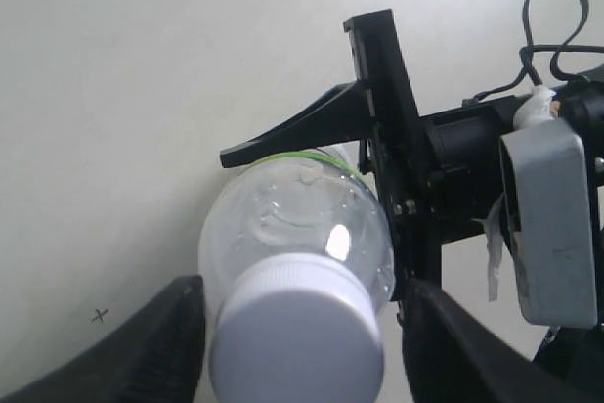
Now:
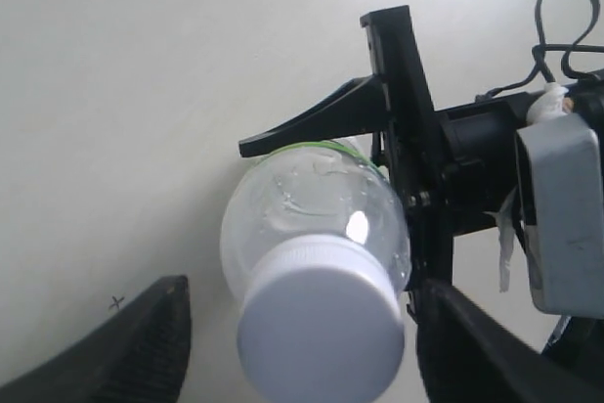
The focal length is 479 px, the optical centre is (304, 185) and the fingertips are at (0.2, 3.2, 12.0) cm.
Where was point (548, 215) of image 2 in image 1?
[533, 223]
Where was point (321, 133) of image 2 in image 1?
[305, 141]
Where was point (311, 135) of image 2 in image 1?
[295, 143]
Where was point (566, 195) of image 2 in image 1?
[551, 202]
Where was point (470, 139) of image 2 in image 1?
[456, 145]
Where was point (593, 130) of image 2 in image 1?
[578, 135]
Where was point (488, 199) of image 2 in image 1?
[475, 205]
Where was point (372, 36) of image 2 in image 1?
[355, 42]
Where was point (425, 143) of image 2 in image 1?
[410, 149]
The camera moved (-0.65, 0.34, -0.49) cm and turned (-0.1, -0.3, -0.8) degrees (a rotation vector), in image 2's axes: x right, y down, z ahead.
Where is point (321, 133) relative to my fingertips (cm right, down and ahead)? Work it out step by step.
In image 1: (305, 141)
Lens distortion: small
Corrected for the turn = (305, 141) rotated by (0.1, 0.3, 0.8) degrees = (308, 140)
Shift in x = 308 - 321 = -13 px
Pixels from centre = 308 - 304 = 4 px
Depth = (focal length * move right - pixels from centre * move ahead) / shift = (479 * (-0.65) - 4 * (-0.49)) / (-13) = (-311.35 - (-1.96)) / (-13) = -309.39 / (-13) = 23.8 cm
Right of the camera = (x - centre x) * depth / focal length = (321 - 304) * 23.8 / 479 = 0.8 cm
Down from the camera = (y - centre y) * depth / focal length = (133 - 185) * 23.8 / 479 = -2.6 cm
From the fingertips = (right, down, depth) - fingertips = (0.8, -2.6, 23.8) - (0.2, 3.2, 12.0) = (0.6, -5.8, 11.8) cm
Between the fingers? no
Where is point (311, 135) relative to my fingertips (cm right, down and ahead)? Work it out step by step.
In image 1: (295, 143)
Lens distortion: small
Corrected for the turn = (295, 143) rotated by (0.1, 0.3, 0.8) degrees = (298, 142)
Shift in x = 298 - 311 = -13 px
Pixels from centre = 298 - 304 = -6 px
Depth = (focal length * move right - pixels from centre * move ahead) / shift = (479 * (-0.65) - (-6) * (-0.49)) / (-13) = (-311.35 - 2.94) / (-13) = -314.29 / (-13) = 24.2 cm
Right of the camera = (x - centre x) * depth / focal length = (311 - 304) * 24.2 / 479 = 0.4 cm
Down from the camera = (y - centre y) * depth / focal length = (135 - 185) * 24.2 / 479 = -2.5 cm
From the fingertips = (right, down, depth) - fingertips = (0.4, -2.5, 24.2) - (0.2, 3.2, 12.0) = (0.2, -5.7, 12.2) cm
Between the fingers? no
